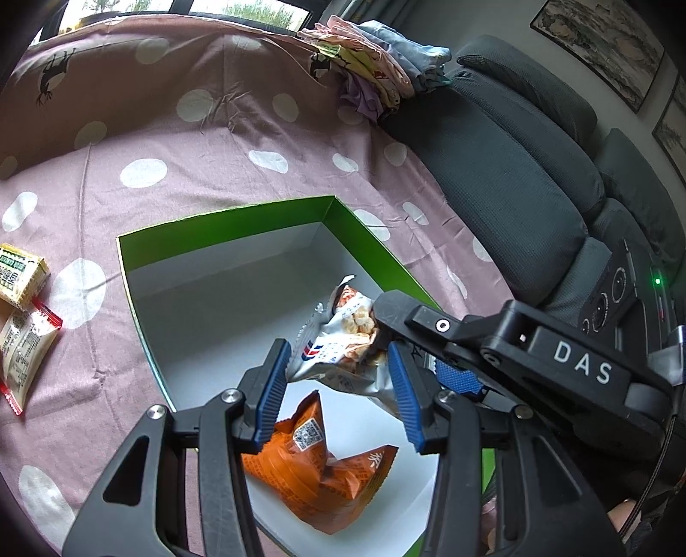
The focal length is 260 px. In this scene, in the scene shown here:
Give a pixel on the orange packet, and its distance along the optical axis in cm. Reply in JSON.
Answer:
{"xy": [322, 463], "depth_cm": 10.8}

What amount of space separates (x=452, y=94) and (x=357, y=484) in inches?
34.86

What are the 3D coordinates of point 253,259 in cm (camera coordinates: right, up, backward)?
(-8.5, 1.9, -23.6)

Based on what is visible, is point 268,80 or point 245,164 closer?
point 245,164

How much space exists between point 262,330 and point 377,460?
0.132 m

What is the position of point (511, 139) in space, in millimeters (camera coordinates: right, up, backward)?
(474, 401, -555)

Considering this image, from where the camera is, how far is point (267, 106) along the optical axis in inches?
15.80

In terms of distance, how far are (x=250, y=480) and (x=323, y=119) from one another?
0.629 m

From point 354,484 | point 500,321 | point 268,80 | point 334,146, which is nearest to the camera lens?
point 500,321

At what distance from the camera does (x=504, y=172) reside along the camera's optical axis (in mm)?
537

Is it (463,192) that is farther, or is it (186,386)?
(463,192)

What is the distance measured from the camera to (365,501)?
0.388 ft

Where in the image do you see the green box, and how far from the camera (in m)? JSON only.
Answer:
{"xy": [223, 223], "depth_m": 0.177}

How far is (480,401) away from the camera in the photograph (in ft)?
0.412

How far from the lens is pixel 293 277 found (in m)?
0.253

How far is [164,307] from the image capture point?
0.170 meters

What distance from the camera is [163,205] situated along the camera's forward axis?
22.6 cm

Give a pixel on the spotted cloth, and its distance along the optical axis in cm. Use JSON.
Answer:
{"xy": [206, 129], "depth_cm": 33.5}

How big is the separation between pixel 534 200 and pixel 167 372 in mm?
757

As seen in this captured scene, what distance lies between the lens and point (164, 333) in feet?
0.522
